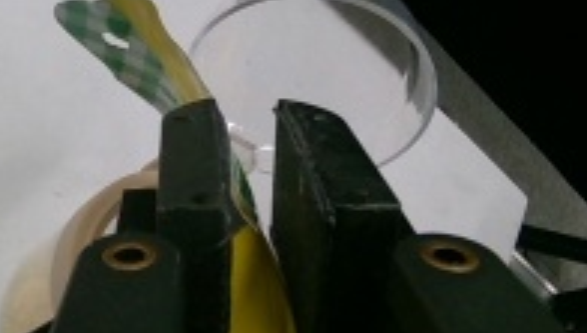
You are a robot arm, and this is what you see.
pixel (462, 148) camera range (centimetres) = 49.1
pixel (76, 298) camera range (centimetres) = 6.5
3D distance between pixel (76, 298) and pixel (462, 148) (centimetres) = 45.0
depth at pixel (390, 304) (centimetres) = 7.8
measured distance pixel (417, 196) to pixel (381, 295) (centimetres) = 36.7
